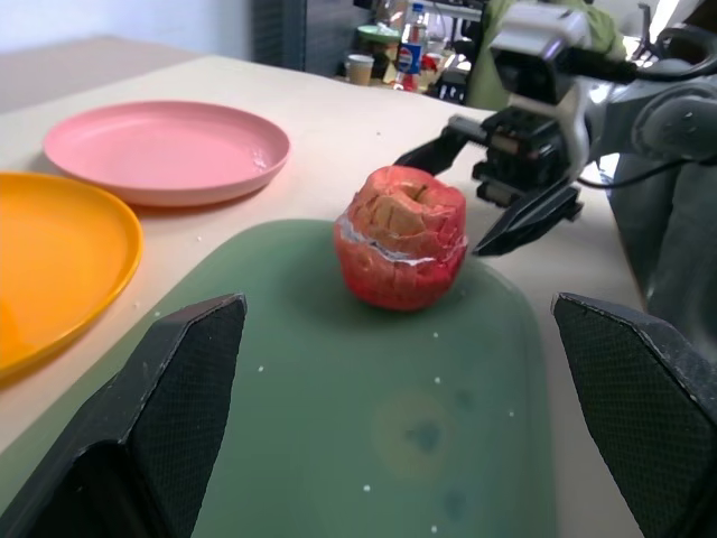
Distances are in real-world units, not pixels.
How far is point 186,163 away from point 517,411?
1.093ft

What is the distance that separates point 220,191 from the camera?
328mm

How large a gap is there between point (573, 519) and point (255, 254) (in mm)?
224

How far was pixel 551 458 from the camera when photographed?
7.69 inches

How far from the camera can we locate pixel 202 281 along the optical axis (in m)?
0.265

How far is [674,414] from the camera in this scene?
6.4cm

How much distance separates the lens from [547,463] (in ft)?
0.635

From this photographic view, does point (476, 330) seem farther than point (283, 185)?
No

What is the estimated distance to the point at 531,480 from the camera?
18.6 centimetres

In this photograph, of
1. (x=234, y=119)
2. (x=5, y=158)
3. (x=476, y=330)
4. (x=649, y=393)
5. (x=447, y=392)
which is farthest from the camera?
(x=234, y=119)

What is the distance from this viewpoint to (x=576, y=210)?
0.271m

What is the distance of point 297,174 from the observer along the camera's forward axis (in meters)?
0.408

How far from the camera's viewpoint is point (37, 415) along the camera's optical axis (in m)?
0.186

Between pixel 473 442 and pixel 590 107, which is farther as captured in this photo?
pixel 590 107

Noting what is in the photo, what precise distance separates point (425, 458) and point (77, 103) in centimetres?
53.2

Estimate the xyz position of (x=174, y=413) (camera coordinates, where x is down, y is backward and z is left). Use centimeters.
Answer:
(2.1, -6.6, 2.8)

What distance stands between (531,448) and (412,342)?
78 mm

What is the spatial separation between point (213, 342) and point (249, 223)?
25.8cm

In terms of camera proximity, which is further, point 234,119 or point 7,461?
point 234,119

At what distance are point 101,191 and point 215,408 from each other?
11.05 inches

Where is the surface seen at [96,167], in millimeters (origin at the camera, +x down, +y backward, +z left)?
(-84, -355, 212)

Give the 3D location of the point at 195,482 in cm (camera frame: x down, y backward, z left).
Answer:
(3.5, -7.1, 2.6)

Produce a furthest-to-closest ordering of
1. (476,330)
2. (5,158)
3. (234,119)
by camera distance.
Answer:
(234,119)
(5,158)
(476,330)
